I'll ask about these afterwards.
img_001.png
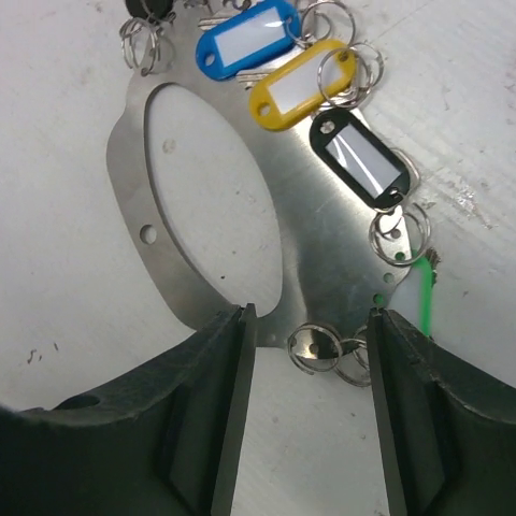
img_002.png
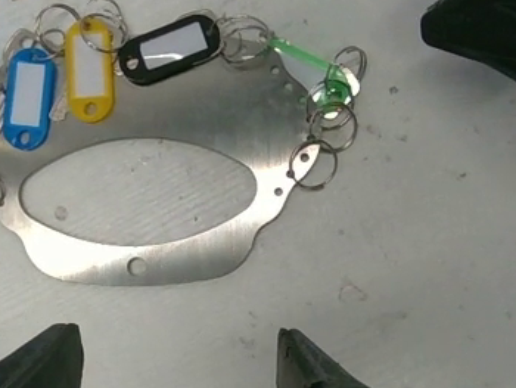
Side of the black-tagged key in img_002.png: left.
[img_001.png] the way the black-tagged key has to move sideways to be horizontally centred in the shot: left.
